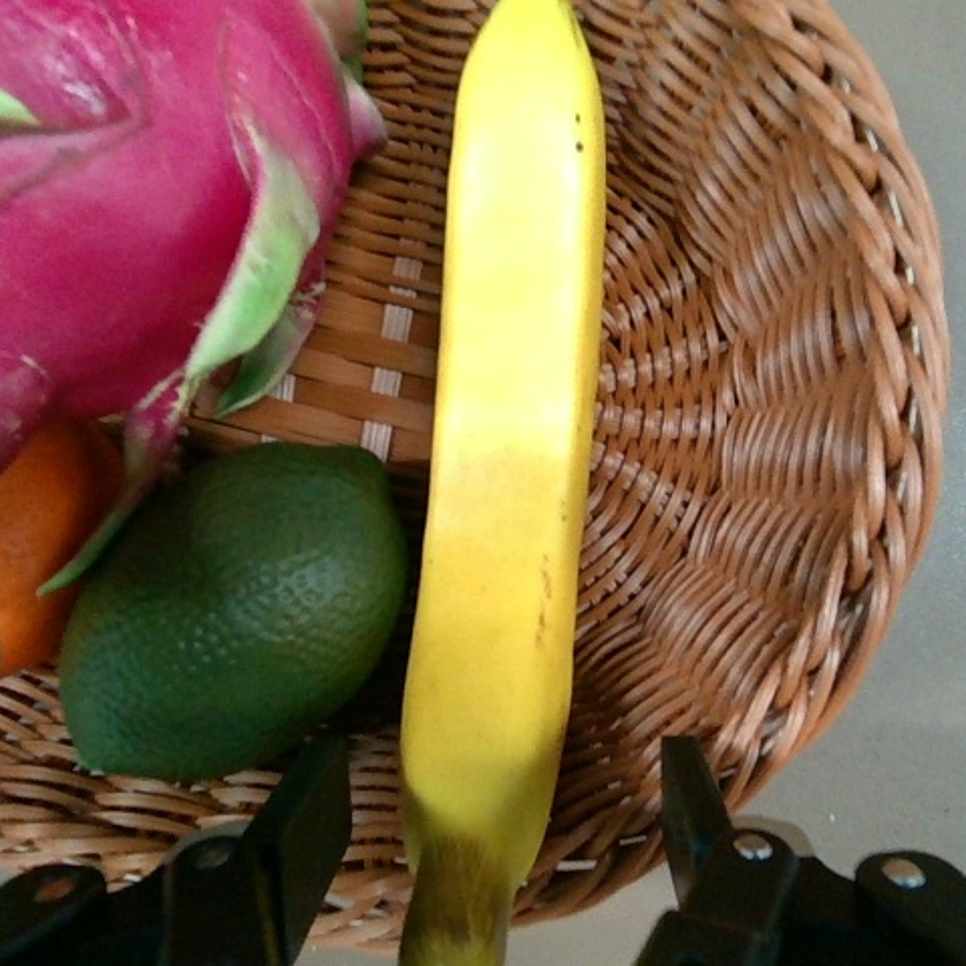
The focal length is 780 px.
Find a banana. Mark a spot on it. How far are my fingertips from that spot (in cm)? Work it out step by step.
Where the fingertips would meet: pixel (502, 769), depth ≈ 16.4 cm
Banana: pixel (490, 669), depth ≈ 15.6 cm
Ahead = object depth − fingertip depth = 15.6 − 16.4 = -0.8 cm
Right of the fingertips ≈ -0.2 cm
Down from the fingertips ≈ -2.3 cm
Straight-line distance = √(ahead² + right² + down²) = √((-0.8)² + (-0.2)² + (-2.3)²) = 2.4 cm
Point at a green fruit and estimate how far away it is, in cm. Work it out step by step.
Position in the image: (238, 608)
Opposite edges: (62, 663), (405, 561)
Apparent size = √((405 − 62)² + (663 − 561)²) = 358 px
Physical size ≈ 7.4 cm
Depth = focal length × physical size ÷ apparent size = 780 × 7.4 ÷ 358 = 16.1 cm
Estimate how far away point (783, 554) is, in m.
0.164
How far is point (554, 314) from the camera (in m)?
0.168
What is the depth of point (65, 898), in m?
0.101
